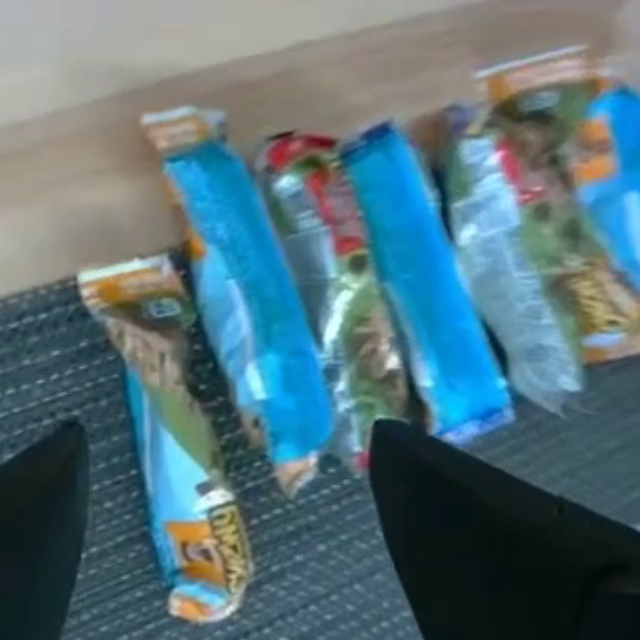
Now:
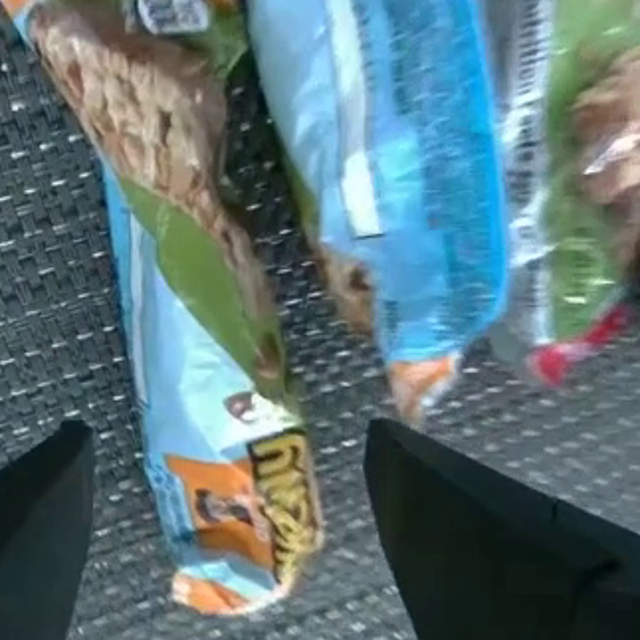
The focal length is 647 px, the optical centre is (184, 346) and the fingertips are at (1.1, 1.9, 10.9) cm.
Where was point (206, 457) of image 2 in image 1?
[185, 519]
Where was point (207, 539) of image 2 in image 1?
[187, 574]
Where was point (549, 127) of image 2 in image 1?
[344, 343]
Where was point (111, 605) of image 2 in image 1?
[130, 626]
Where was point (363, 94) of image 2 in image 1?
[251, 335]
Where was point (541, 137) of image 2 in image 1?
[342, 348]
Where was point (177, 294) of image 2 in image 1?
[169, 433]
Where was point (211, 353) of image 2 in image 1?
[187, 463]
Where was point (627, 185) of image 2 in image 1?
[389, 368]
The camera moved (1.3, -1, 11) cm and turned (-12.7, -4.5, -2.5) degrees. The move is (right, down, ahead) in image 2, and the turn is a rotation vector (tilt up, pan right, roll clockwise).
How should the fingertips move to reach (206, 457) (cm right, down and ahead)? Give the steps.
In image 1: (185, 519)
Lens distortion: small
With the camera's turn undone = (185, 519) rotated by (12.7, 4.5, 2.5) degrees = (231, 373)
Shift in y = 373 − 457 = -84 px
Pixels from centre = 373 − 346 = 27 px
Depth = (focal length × move down − pixels from centre × move ahead) ÷ shift = (647 × (-1) − 27 × 11) ÷ (-84) = (-647 − 297) ÷ (-84) = -944 ÷ (-84) = 11.2 cm
Right of the camera = (x − centre x) × depth ÷ focal length = (206 − 184) × 11.2 ÷ 647 = 0.4 cm
Down from the camera = (y − centre y) × depth ÷ focal length = (457 − 346) × 11.2 ÷ 647 = 1.9 cm
Offset = (right, down, depth) − fingertips = (0.4, 1.9, 11.2) − (1.1, 1.9, 10.9) = (-0.7, 0.0, 0.3) cm
Between the fingers? yes
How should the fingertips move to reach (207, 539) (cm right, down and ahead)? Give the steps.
In image 1: (187, 574)
Lens distortion: small
With the camera's turn undone = (187, 574) rotated by (12.7, 4.5, 2.5) degrees = (230, 424)
Shift in y = 424 − 539 = -115 px
Pixels from centre = 424 − 346 = 78 px
Depth = (focal length × move down − pixels from centre × move ahead) ÷ shift = (647 × (-1) − 78 × 11) ÷ (-115) = (-647 − 858) ÷ (-115) = -1505 ÷ (-115) = 13.1 cm
Right of the camera = (x − centre x) × depth ÷ focal length = (207 − 184) × 13.1 ÷ 647 = 0.5 cm
Down from the camera = (y − centre y) × depth ÷ focal length = (539 − 346) × 13.1 ÷ 647 = 3.9 cm
Offset = (right, down, depth) − fingertips = (0.5, 3.9, 13.1) − (1.1, 1.9, 10.9) = (-0.6, 2.0, 2.2) cm
Between the fingers? no
